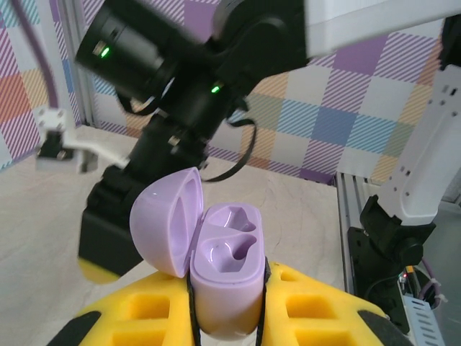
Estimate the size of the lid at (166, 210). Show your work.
True span ≈ 2.8 cm
Endpoints: (153, 265), (176, 172)
Span in the image = sqrt((176 - 153)^2 + (265 - 172)^2) = 96 px
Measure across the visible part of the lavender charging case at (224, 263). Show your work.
True span ≈ 4.4 cm
Endpoints: (157, 181), (261, 308)
Span in the image = sqrt((261 - 157)^2 + (308 - 181)^2) = 164 px
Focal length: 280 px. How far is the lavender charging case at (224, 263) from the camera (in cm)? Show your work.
Depth = focal length * true span / span in the image = 280 * 4.4 / 164 = 7.5 cm
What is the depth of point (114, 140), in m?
0.748
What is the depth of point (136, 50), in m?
0.202
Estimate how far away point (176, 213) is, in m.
0.080
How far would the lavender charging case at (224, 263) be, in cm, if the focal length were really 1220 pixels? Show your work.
Depth = focal length * true span / span in the image = 1220 * 4.4 / 164 = 32.7 cm
